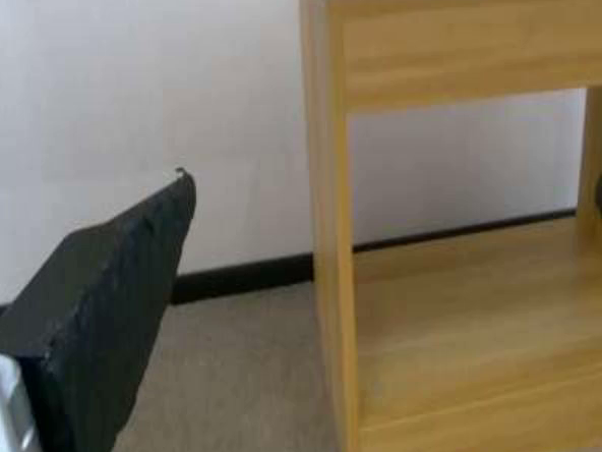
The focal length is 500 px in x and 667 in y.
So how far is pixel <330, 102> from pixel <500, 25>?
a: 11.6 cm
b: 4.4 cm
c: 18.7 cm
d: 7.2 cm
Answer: c: 18.7 cm
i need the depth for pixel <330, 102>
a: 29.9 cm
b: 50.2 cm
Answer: b: 50.2 cm
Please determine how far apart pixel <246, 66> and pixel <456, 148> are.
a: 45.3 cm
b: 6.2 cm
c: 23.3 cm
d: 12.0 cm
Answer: a: 45.3 cm
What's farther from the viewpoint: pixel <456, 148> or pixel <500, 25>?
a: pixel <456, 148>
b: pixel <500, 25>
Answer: a: pixel <456, 148>
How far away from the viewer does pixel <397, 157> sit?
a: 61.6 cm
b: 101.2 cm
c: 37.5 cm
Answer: b: 101.2 cm
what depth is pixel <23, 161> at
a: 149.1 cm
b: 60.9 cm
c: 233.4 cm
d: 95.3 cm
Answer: d: 95.3 cm
